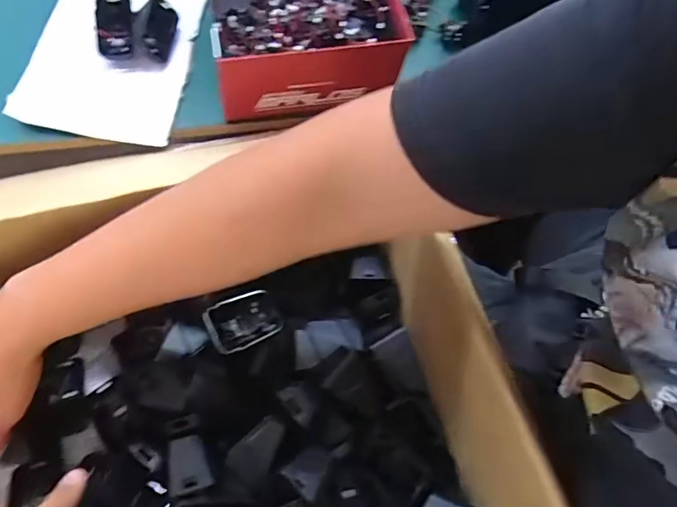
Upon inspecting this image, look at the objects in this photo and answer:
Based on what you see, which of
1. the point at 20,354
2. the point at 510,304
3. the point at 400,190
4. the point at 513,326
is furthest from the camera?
the point at 510,304

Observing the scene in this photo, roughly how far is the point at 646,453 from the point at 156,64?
0.526 meters

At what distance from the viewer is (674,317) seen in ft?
0.943

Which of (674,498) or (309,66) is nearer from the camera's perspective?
(674,498)

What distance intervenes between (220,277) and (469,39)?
16.59 inches

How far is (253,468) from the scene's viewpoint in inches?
15.58

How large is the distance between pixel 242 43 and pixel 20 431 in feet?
1.422

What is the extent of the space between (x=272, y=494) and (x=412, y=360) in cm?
17.4

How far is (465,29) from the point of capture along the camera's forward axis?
542 mm

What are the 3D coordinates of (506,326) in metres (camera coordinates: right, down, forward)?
(0.176, 0.077, 0.541)

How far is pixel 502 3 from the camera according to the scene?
1.692ft

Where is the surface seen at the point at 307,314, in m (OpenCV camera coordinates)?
(-0.035, 0.062, 0.481)

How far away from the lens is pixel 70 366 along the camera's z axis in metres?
0.433

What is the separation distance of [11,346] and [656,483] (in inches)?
16.14

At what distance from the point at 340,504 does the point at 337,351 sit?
0.435 feet

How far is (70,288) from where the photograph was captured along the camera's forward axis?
29.9 cm

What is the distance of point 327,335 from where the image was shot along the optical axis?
18.13 inches

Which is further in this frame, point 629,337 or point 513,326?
point 513,326

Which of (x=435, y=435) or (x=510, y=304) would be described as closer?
(x=435, y=435)

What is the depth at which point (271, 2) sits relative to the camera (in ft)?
1.712

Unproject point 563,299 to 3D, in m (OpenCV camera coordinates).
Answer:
(0.217, 0.044, 0.504)

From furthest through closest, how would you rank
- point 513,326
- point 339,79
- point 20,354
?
point 513,326 → point 339,79 → point 20,354

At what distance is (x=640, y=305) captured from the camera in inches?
13.95
